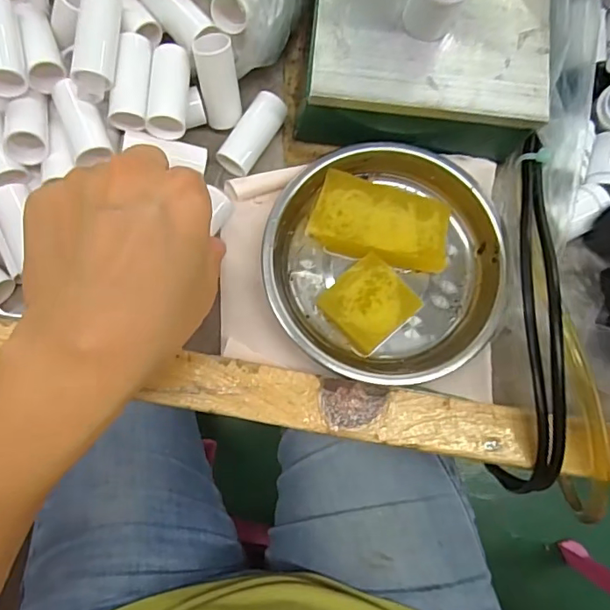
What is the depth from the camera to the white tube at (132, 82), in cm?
26.9
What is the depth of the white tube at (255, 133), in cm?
29.0
